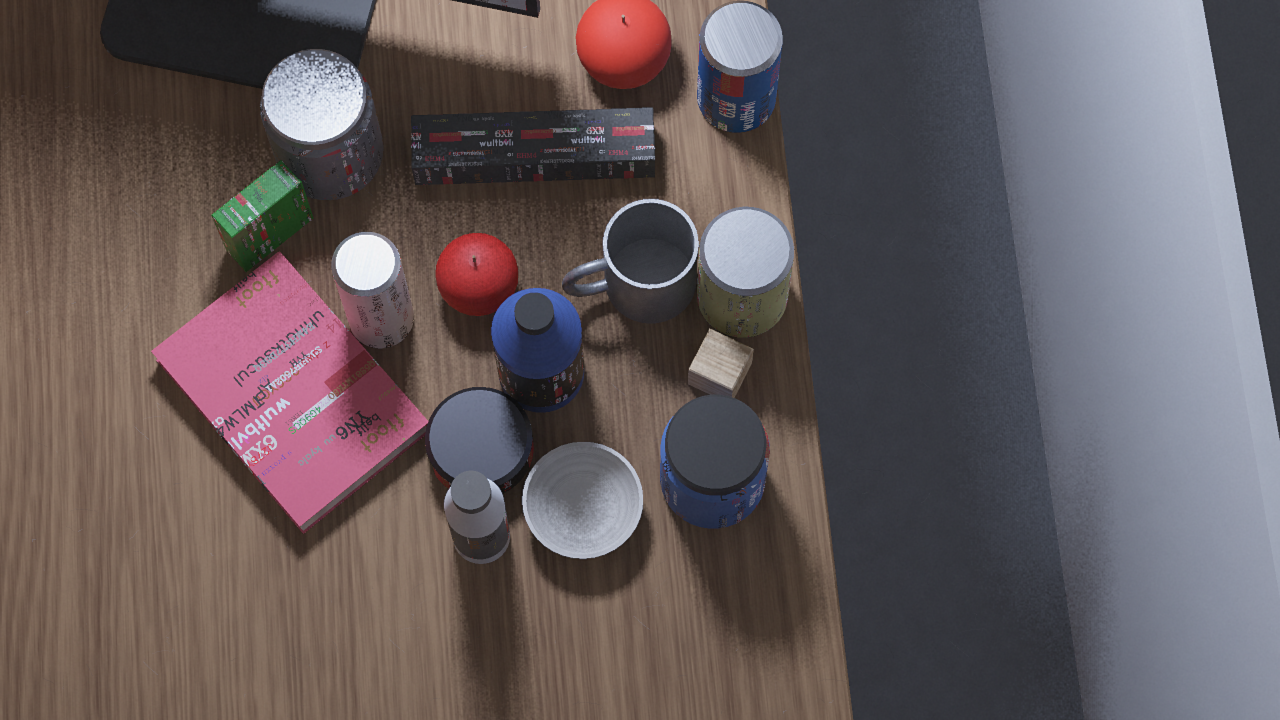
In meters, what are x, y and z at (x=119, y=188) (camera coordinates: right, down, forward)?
(-0.431, -0.142, 2.207)

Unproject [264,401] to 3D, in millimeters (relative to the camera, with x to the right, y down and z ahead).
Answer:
(-299, 33, 2124)

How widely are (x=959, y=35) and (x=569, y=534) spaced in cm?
111.7

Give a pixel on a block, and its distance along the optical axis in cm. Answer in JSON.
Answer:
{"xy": [720, 365], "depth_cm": 211.7}

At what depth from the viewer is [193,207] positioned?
220.2cm

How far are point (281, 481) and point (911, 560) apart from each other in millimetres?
927

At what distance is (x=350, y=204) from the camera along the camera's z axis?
2202mm

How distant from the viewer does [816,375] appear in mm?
2889

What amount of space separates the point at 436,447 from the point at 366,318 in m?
0.115

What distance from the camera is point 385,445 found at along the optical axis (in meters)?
2.112

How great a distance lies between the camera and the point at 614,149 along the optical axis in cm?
217.5

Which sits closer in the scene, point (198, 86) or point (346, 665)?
point (346, 665)

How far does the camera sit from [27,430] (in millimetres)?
2142

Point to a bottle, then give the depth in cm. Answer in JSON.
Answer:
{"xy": [538, 349], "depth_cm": 203.5}

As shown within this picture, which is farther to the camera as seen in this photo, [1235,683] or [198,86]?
[198,86]

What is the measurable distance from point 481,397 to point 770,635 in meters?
0.295

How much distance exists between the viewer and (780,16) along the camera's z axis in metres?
3.023

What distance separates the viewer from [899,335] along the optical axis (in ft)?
9.525
